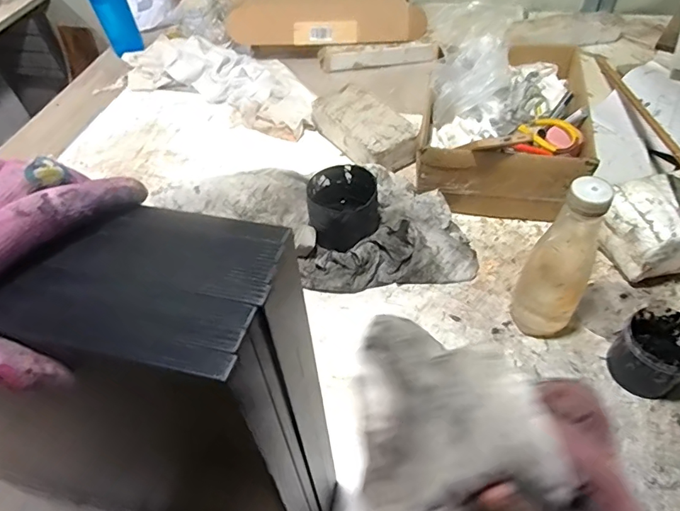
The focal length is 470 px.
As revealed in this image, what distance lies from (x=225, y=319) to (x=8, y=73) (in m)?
2.112

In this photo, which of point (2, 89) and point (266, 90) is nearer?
point (266, 90)

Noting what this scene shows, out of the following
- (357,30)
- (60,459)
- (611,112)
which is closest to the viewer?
(60,459)

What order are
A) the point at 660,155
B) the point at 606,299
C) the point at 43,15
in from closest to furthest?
the point at 606,299 → the point at 660,155 → the point at 43,15

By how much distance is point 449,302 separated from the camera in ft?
2.134

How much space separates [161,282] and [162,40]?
1.120 meters

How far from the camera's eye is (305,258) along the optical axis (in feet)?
2.301

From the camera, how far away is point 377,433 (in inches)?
8.08

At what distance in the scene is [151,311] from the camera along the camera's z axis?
203 mm

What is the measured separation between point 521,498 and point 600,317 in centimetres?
53.3

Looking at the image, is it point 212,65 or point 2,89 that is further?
point 2,89

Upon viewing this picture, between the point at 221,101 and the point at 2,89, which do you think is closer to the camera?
the point at 221,101

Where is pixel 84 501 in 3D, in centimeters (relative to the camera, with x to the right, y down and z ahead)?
(-27.4, 26.3, 51.1)

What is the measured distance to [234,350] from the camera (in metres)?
0.189

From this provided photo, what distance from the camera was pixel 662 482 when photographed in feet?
1.599

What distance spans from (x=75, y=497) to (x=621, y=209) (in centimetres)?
74.9

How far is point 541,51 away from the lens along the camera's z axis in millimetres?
853

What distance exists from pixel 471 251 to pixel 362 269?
6.39 inches

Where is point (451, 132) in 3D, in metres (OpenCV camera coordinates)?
(0.189, -0.207, 0.787)

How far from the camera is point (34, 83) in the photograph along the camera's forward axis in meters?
1.814

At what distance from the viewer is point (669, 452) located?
0.508 meters

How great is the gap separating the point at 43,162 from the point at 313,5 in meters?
0.976

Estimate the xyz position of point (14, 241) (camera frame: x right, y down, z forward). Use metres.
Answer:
(-0.146, -0.007, 0.215)
